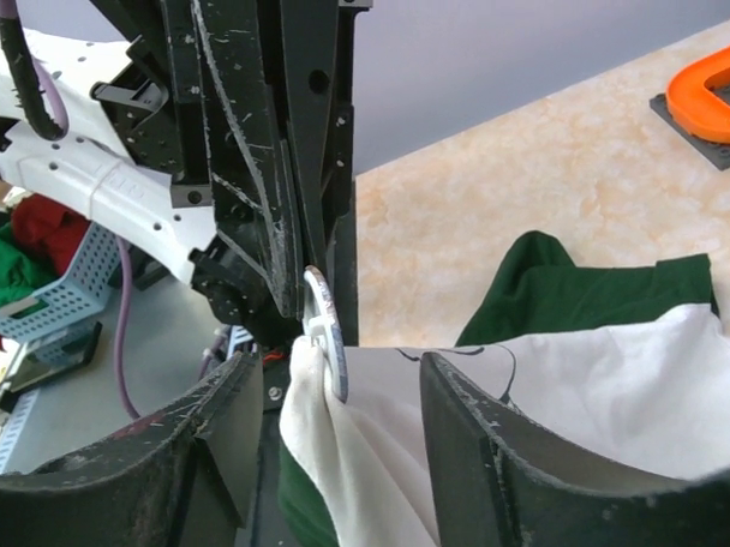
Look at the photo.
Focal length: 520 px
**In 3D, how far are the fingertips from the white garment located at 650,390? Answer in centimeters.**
Estimated at 29.8 cm.

